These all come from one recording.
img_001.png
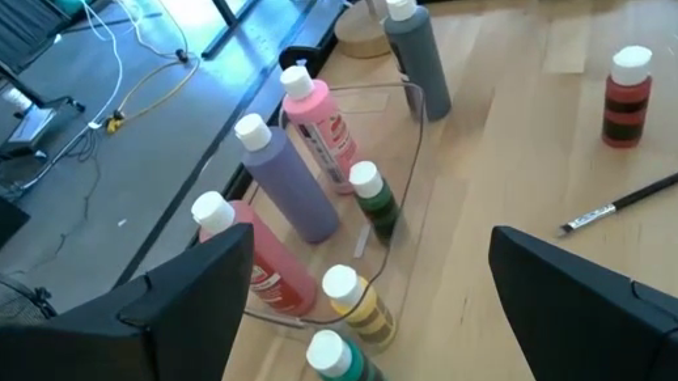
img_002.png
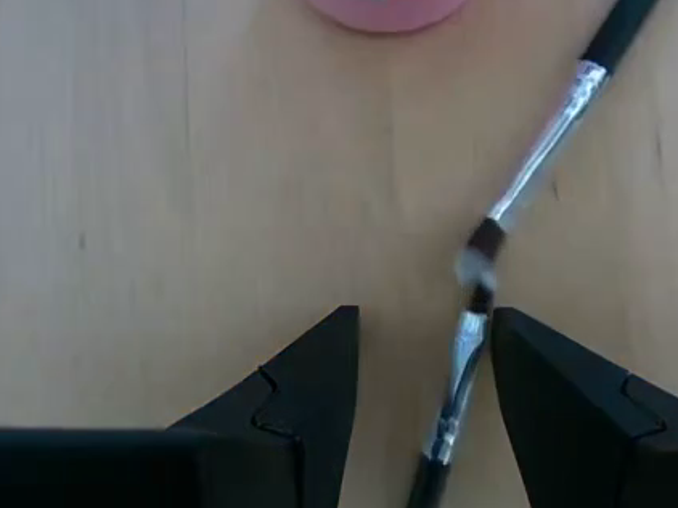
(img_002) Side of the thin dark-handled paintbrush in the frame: right.
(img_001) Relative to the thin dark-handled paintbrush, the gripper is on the left.
